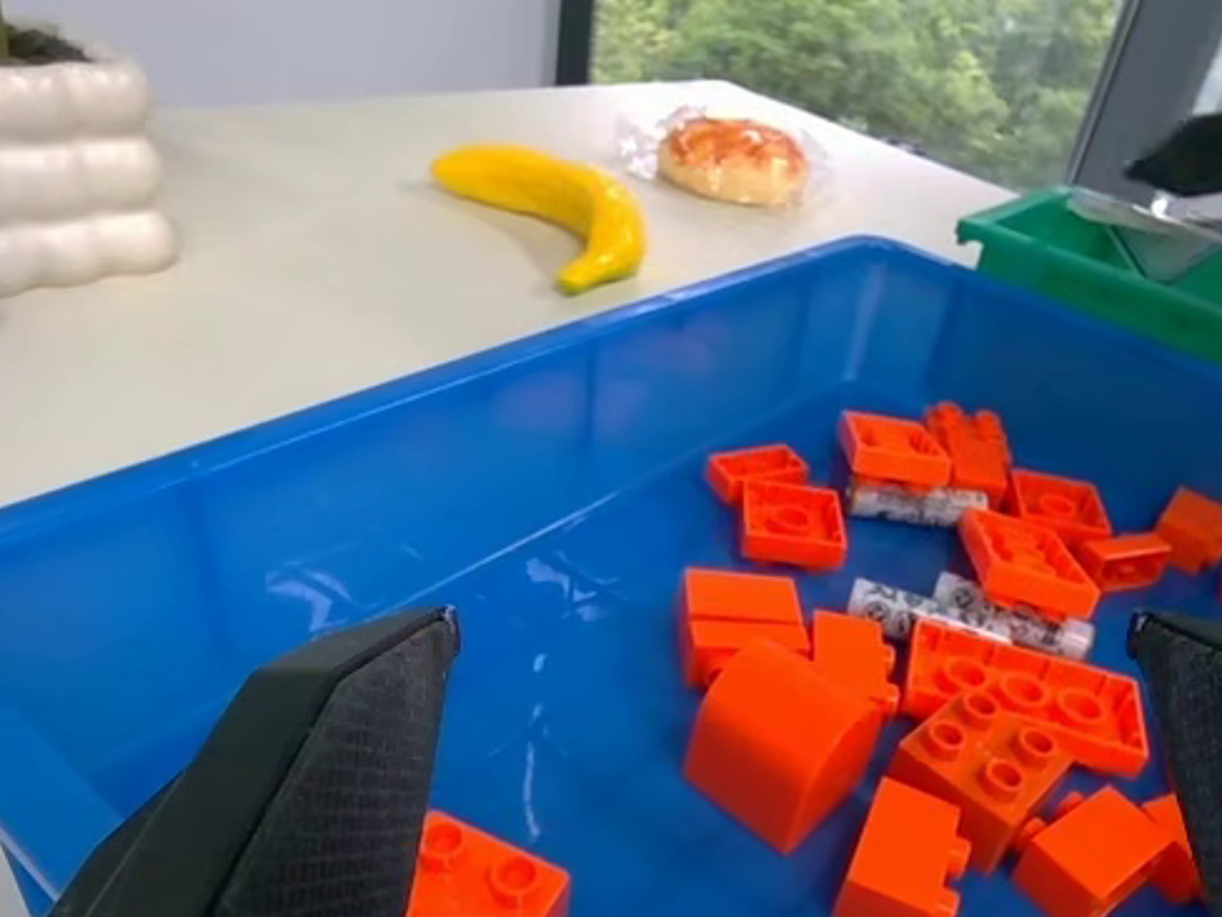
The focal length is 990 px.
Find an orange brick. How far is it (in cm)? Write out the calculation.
Position in the image: (897, 900)
Edges: (857, 850), (944, 881)
Size in pixels = √((944 - 857)² + (881 - 850)²) = 92 px
Physical size ≈ 1.8 cm
Depth = focal length · physical size / size in pixels = 990 · 1.8 / 92 = 19.4 cm
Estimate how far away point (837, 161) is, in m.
0.756
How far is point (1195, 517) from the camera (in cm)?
33.6
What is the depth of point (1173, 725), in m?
0.093
